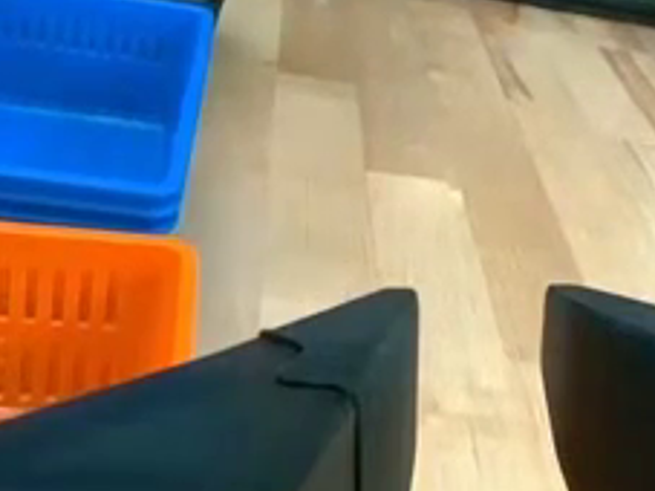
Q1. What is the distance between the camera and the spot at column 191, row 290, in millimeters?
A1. Depth: 282 mm.

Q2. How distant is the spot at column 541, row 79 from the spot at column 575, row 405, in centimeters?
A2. 60.8 cm or so.

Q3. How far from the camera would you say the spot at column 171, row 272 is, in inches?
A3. That's 11.3 in.

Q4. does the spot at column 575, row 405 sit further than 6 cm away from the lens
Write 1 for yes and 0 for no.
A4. 1

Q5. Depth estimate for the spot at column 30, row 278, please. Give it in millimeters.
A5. Somewhere near 289 mm.

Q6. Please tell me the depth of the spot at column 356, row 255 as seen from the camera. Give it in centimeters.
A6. Roughly 43.0 cm.

